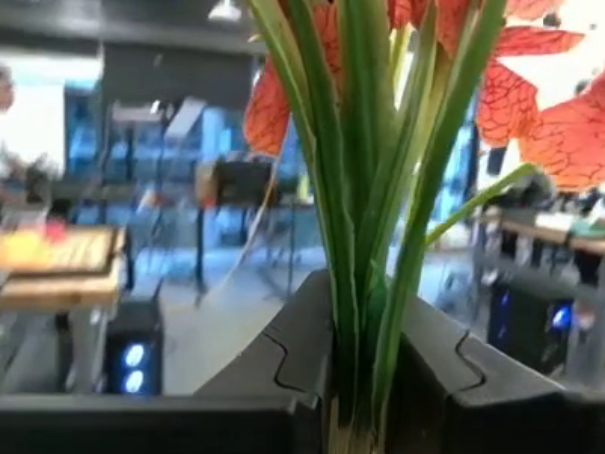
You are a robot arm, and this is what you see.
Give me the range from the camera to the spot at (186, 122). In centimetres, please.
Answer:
434.9 centimetres
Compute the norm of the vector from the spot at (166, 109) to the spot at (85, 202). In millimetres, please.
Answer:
1838 millimetres
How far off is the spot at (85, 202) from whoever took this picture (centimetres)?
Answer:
269.1 centimetres
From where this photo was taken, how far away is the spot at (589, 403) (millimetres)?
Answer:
38 millimetres
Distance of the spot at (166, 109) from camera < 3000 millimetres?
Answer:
No
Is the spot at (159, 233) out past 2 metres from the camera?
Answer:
Yes
